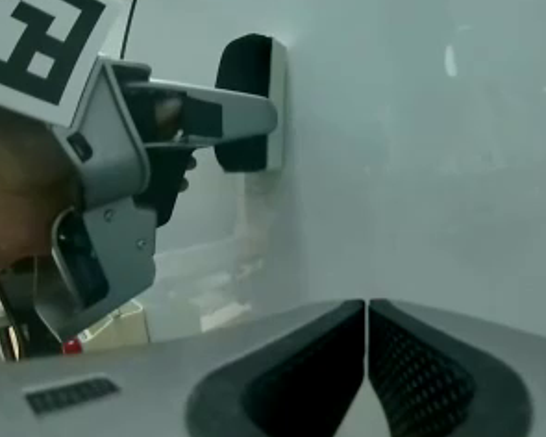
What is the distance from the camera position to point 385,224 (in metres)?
0.169

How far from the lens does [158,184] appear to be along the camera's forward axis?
174 mm

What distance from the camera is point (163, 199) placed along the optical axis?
179mm

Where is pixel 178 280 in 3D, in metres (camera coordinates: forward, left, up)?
(0.356, 0.116, -0.076)

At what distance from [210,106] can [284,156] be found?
0.076 meters

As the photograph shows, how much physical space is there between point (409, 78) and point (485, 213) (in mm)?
97

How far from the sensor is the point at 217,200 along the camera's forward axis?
286 millimetres

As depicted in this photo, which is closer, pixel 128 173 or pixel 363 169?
pixel 128 173

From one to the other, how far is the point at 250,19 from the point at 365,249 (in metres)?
0.243

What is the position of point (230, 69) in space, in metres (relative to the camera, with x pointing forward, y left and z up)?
(0.213, 0.040, 0.118)

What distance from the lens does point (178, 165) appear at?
0.176 meters

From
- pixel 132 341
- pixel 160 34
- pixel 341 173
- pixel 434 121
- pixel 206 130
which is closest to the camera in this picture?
pixel 434 121

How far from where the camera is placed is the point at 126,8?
5.780 ft

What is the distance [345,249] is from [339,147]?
0.072 metres

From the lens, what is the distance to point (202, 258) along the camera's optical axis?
1.026 ft

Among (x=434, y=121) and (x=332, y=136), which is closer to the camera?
(x=434, y=121)

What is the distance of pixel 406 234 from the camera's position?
16.1cm

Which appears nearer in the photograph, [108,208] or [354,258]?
[108,208]

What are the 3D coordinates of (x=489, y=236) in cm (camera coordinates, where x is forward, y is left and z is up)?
(12.6, -11.8, -1.5)

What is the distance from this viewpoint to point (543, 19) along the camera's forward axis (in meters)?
0.082

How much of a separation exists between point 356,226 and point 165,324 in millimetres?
332

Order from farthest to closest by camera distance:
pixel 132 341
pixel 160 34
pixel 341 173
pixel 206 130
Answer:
pixel 132 341 → pixel 160 34 → pixel 341 173 → pixel 206 130
